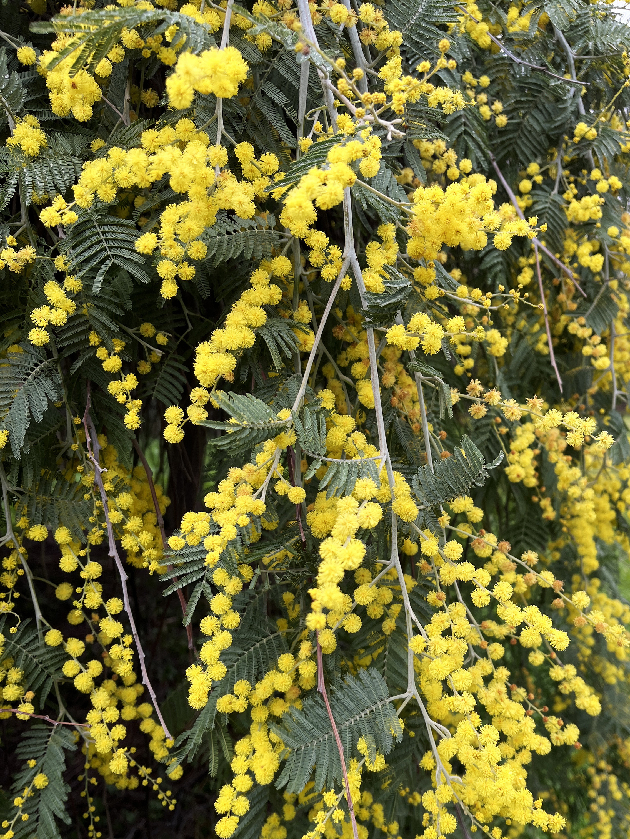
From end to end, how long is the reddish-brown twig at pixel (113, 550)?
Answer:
~9 inches
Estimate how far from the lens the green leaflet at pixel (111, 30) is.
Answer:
~13 inches
